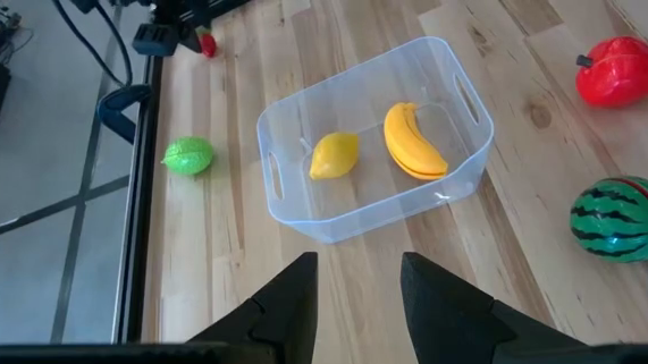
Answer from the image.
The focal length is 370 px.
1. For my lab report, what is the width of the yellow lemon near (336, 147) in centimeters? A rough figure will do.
5 cm
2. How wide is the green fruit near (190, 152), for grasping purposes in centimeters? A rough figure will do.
6 cm
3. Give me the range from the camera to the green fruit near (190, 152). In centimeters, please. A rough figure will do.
45 cm
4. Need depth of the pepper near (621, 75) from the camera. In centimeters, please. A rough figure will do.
30 cm
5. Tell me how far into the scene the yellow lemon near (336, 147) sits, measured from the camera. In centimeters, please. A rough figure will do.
38 cm
